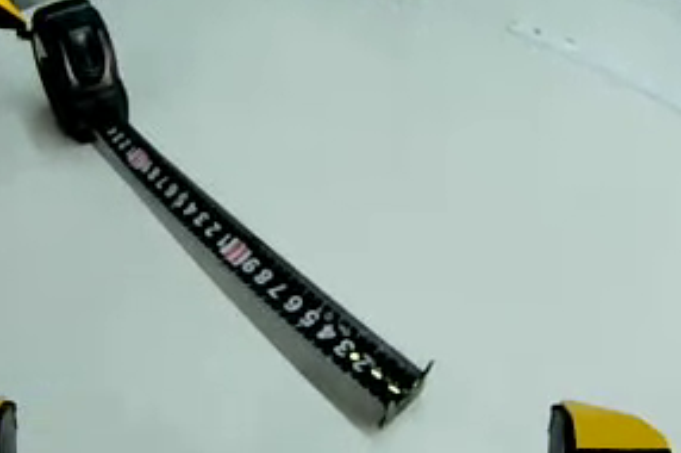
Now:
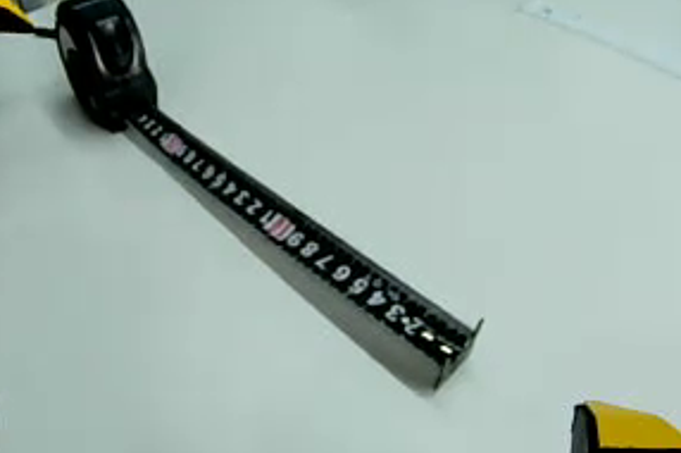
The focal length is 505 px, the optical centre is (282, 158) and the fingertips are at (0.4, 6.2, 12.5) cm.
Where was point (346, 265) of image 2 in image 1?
[298, 296]
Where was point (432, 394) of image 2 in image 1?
[377, 433]
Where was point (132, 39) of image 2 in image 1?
[103, 50]
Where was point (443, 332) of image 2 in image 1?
[392, 371]
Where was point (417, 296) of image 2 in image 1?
[368, 332]
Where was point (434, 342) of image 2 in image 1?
[382, 380]
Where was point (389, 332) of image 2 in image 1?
[336, 369]
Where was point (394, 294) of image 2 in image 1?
[344, 329]
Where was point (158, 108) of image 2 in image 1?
[127, 121]
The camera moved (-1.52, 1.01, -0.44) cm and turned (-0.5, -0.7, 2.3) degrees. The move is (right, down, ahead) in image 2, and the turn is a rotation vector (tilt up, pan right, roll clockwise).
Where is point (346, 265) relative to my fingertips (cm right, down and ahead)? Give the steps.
Same point in image 1: (298, 296)
Lens distortion: small
Corrected for the turn = (298, 296) rotated by (0.5, 0.7, -2.3) degrees = (310, 290)
Shift in x = 310 − 346 = -36 px
Pixels from centre = 310 − 282 = 28 px
Depth = (focal length × move right − pixels from centre × move ahead) / shift = (505 × (-1.52) − 28 × (-0.44)) / (-36) = (-767.6 − (-12.32)) / (-36) = -755.28 / (-36) = 21.0 cm
Right of the camera = (x − centre x) × depth / focal length = (346 − 282) × 21.0 / 505 = 2.7 cm
Down from the camera = (y − centre y) × depth / focal length = (265 − 158) × 21.0 / 505 = 4.4 cm
Offset = (right, down, depth) − fingertips = (2.7, 4.4, 21.0) − (0.4, 6.2, 12.5) = (2.3, -1.8, 8.5) cm
Between the fingers? no
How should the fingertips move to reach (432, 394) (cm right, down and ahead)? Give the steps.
Same point in image 1: (377, 433)
Lens distortion: too large to triangulate
Depth ≈ 17.0 cm
Right of the camera ≈ 5.6 cm
Down from the camera ≈ 8.9 cm
Offset = (right, down, depth) − fingertips = (5.6, 8.9, 17.0) − (0.4, 6.2, 12.5) = (5.2, 2.7, 4.5) cm
Between the fingers? no
